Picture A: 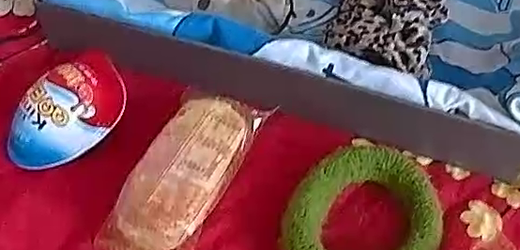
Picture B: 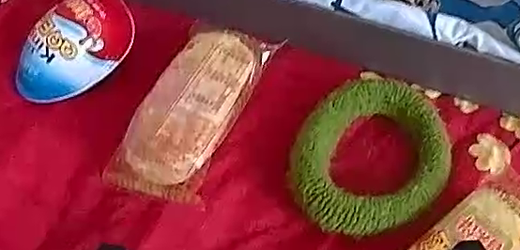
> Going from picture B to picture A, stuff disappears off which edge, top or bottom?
bottom
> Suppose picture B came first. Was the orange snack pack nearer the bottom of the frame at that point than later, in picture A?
no
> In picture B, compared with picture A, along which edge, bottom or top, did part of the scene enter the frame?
bottom
